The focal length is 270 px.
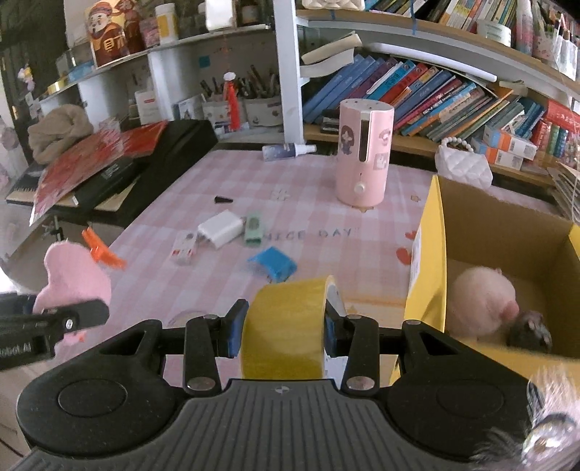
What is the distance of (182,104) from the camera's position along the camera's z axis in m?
0.732

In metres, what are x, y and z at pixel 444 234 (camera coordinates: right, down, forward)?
(0.135, -0.005, 0.195)

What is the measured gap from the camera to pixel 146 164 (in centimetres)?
53.3

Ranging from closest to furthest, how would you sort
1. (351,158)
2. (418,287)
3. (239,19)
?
(418,287), (351,158), (239,19)

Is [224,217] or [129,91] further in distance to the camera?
[129,91]

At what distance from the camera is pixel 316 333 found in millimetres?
100

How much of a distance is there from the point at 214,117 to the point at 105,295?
28.74 inches

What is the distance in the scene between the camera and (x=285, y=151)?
0.562 meters

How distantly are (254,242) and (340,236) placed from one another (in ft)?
0.397

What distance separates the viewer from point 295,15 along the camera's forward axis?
0.400m

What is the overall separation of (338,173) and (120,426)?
435 millimetres

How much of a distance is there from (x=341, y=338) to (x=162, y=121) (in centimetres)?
77.3

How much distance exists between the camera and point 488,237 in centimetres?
27.6

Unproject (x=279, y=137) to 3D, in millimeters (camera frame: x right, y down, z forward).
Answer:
(-3, -276, 687)

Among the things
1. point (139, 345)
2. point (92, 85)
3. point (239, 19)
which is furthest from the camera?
point (92, 85)

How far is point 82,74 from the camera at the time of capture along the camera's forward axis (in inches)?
25.75

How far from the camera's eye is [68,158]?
64.5 centimetres

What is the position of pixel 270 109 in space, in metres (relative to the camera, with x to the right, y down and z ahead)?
(-0.029, -0.371, 0.703)

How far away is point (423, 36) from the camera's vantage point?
42.4 centimetres

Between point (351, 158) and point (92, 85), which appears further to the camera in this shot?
point (92, 85)

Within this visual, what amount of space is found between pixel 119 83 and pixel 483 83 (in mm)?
1260

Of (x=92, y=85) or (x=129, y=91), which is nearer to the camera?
(x=92, y=85)

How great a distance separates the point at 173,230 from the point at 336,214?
0.262 metres
